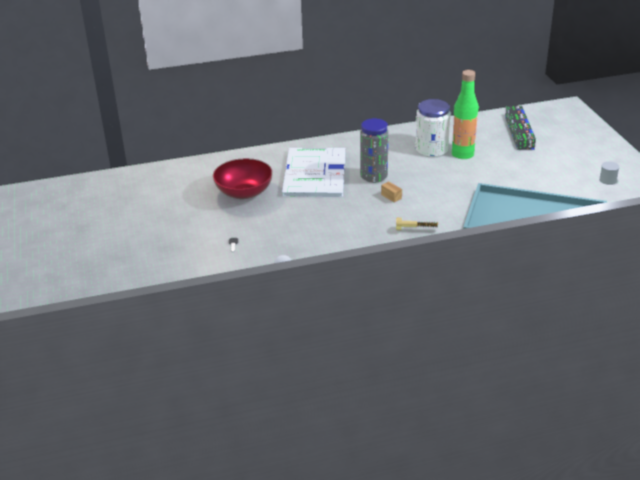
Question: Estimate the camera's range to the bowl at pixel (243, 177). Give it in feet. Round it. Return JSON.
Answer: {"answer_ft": 8}

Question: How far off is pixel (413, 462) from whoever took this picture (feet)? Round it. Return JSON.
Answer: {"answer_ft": 6}

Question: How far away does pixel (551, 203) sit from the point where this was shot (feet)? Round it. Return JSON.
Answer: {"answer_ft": 7}

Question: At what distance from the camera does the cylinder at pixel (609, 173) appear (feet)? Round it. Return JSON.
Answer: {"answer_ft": 7}

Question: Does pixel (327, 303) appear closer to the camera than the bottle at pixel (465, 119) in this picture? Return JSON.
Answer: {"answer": true}

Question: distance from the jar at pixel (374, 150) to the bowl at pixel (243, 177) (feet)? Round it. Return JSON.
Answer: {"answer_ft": 1}

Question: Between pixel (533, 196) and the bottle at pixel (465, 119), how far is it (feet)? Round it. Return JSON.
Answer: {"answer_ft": 1}

